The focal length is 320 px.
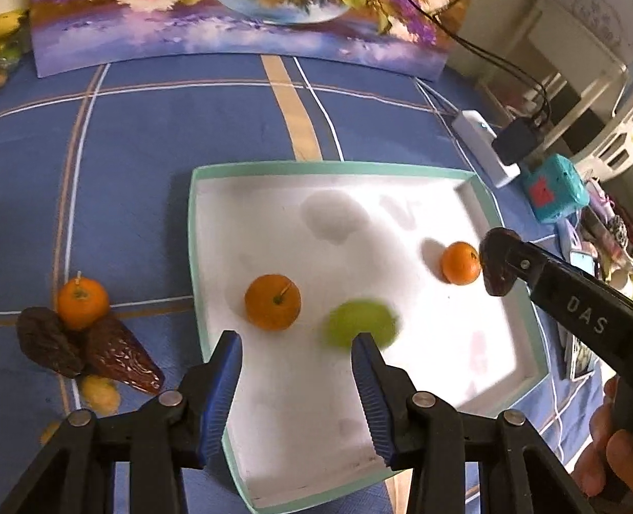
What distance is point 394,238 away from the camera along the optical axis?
269 mm

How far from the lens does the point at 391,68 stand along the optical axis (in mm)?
401

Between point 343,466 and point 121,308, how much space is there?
0.602ft

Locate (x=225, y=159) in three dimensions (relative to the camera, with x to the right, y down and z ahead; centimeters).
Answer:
(-7.4, -8.1, 24.4)

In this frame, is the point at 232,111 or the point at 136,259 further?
the point at 232,111

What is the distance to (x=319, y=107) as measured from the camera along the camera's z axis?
12.06 inches

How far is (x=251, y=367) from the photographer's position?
18.9 centimetres

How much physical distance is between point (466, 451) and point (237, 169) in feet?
0.703

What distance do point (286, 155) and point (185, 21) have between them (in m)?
0.216

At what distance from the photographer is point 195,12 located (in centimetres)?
25.5

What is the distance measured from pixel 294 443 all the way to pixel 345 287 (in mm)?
118

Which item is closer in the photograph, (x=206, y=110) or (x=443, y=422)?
(x=443, y=422)

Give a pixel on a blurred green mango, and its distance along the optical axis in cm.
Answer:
(361, 323), 20.3 cm

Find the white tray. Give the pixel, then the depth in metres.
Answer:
(207, 183), 0.214 metres

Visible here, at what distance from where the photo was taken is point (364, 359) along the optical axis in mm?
100

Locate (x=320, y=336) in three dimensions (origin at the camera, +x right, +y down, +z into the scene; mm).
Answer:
(3, 55, 212)

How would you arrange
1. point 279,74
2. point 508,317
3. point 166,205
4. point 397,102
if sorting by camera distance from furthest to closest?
point 397,102
point 279,74
point 508,317
point 166,205

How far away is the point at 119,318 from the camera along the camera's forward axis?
6.81 inches

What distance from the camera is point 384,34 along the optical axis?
34.9 centimetres
